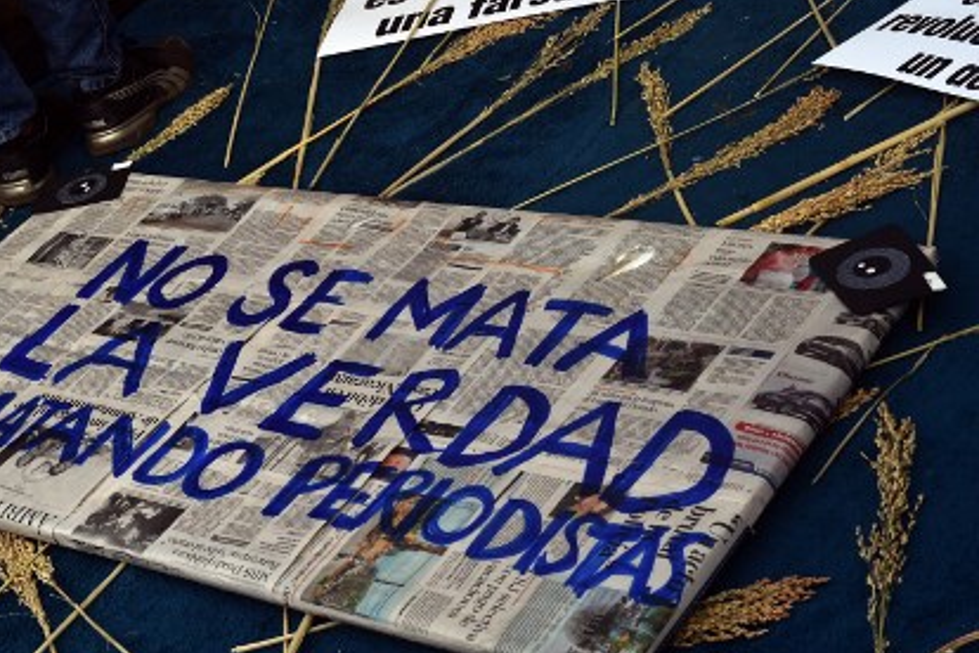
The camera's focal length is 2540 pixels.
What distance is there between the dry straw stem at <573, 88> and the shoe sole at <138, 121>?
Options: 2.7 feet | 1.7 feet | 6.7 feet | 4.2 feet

2.7 feet

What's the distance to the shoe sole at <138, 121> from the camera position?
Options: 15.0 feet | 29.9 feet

15.0 feet

